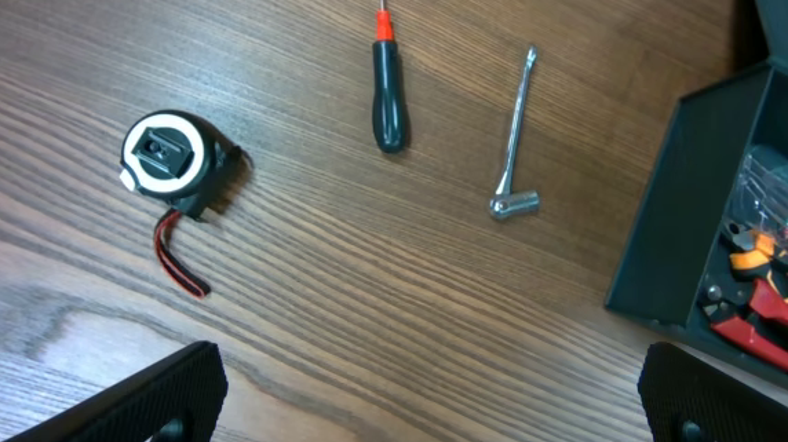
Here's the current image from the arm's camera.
(1) If the wrist camera were rolled a half turn about its viewing axis before the shot, which side of the red-and-black screwdriver near (390, 112) would the silver wrench near (510, 204) appear on, right or left?
[a] left
[b] right
Solution: [a] left
(2) If y increases upward from the bottom of the image, is the y of the silver wrench near (510, 204) minus the y of the red-and-black screwdriver near (390, 112) positive or negative?
[a] negative
[b] positive
Solution: [a] negative
(3) If the silver wrench near (510, 204) tows the red-and-black screwdriver near (390, 112) behind it, which way is the pair heading in the image, right or left?
[a] right
[b] left
Solution: [a] right
